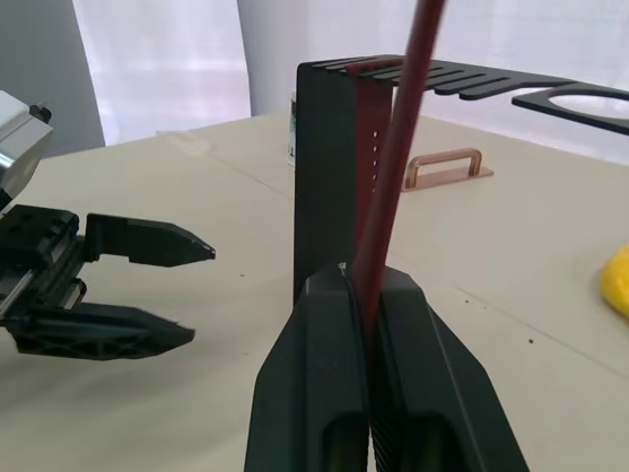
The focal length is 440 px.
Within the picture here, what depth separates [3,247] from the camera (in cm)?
19.9

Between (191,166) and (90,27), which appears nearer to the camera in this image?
(191,166)

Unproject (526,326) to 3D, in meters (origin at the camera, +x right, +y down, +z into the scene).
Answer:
(0.139, 0.060, 0.296)

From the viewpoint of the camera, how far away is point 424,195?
479mm

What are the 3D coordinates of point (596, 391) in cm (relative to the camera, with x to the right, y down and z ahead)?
(15.5, 8.5, 24.8)

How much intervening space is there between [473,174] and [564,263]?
0.19m

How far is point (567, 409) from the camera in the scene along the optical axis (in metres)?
0.24

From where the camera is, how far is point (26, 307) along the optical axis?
0.19 meters

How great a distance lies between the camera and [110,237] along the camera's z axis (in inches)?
10.32

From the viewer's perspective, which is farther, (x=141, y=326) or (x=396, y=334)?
(x=141, y=326)

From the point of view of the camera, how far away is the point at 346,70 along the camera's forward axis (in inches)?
7.03

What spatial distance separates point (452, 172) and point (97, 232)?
403 millimetres

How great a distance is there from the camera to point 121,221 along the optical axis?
25.8cm

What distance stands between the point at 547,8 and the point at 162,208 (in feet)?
2.12

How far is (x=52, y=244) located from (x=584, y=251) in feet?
1.27

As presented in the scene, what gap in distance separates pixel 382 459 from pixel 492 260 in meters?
0.33

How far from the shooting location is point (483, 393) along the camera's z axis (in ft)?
0.21

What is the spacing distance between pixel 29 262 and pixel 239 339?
130 mm

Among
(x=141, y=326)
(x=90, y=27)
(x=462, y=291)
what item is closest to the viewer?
(x=141, y=326)

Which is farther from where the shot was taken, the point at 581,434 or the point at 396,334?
the point at 581,434

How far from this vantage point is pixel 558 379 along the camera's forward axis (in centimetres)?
25.6

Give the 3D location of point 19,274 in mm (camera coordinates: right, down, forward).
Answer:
(-134, 18, 200)

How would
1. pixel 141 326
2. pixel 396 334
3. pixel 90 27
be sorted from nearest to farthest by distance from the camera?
pixel 396 334
pixel 141 326
pixel 90 27
